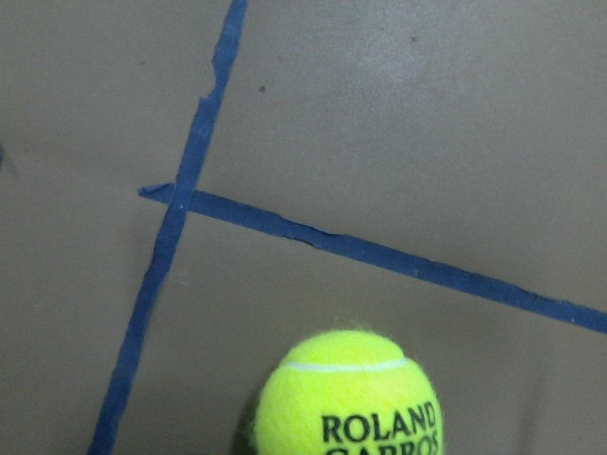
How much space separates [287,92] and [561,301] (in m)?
0.162

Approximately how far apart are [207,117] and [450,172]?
115 millimetres

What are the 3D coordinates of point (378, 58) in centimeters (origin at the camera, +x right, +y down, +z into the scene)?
(3.4, -7.8, 20.4)

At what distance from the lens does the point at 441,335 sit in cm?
20.4

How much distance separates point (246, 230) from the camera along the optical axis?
0.200 meters

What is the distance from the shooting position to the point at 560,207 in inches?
8.17

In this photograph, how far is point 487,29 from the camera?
8.15 inches

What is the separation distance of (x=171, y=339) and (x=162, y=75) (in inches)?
4.72

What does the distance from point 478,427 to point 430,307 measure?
0.060 meters

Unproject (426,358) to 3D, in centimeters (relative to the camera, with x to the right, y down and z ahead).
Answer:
(5.6, 6.1, 20.3)

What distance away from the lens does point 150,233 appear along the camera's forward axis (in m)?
0.198

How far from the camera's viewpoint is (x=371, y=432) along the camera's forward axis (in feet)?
0.453

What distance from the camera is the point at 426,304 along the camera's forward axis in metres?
0.203

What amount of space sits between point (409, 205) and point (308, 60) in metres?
0.082

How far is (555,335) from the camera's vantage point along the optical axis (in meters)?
0.207

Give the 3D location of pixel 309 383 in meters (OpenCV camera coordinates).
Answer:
(0.002, 0.054, 0.149)

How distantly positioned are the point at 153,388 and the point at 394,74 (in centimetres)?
18.1

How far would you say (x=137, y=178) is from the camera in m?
0.198
